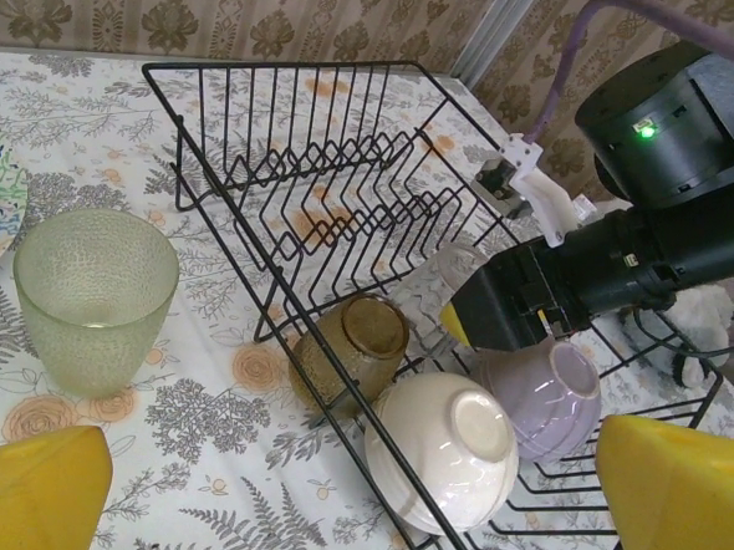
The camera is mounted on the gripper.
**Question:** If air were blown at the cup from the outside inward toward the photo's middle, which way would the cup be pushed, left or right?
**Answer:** Right.

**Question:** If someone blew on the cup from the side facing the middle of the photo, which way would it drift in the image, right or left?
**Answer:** Left.

